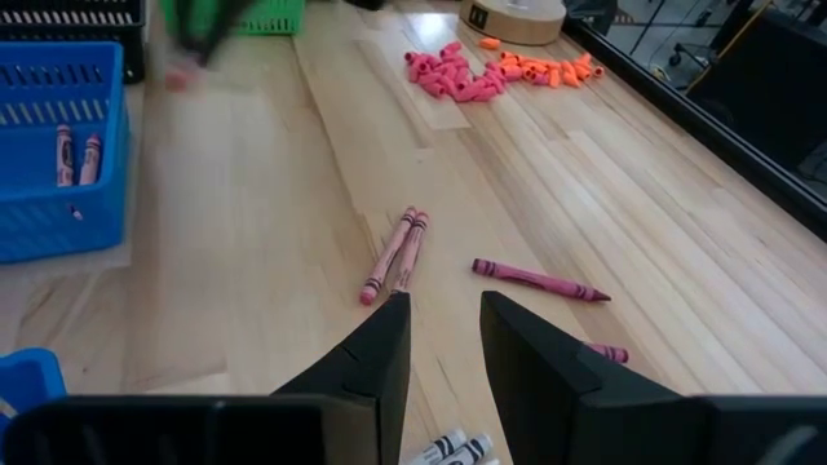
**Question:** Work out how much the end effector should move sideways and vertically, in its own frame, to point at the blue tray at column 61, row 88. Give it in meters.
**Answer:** Left: 0.254 m / up: 0.050 m

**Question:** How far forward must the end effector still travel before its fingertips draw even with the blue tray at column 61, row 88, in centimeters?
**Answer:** About 20.8 cm

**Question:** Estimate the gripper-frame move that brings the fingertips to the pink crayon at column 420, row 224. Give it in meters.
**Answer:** Left: 0.005 m / down: 0.039 m / forward: 0.178 m

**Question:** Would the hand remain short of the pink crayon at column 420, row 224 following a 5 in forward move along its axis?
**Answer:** Yes

